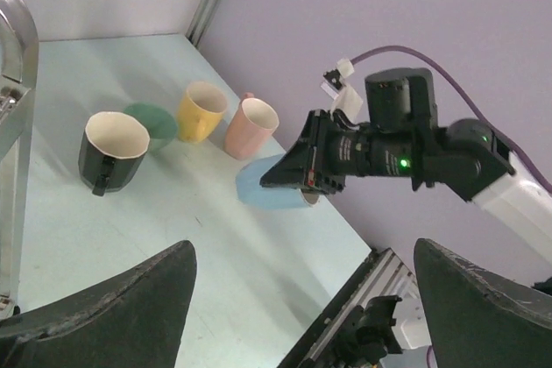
Query: For the yellow cup at pixel column 203, row 106, is its width over 6 cm? Yes or no?
Result: Yes
Query: From the camera, how far is the yellow cup at pixel column 203, row 106? In cm, please. Just the number.
Result: 72
Query: Give me the range from the camera to the light blue cup at pixel column 268, row 198. In cm, please. Just the number.
Result: 53
Query: How long would the yellow cup at pixel column 203, row 106 be if I held it up to a ruler? In cm, please. Just the number.
Result: 12
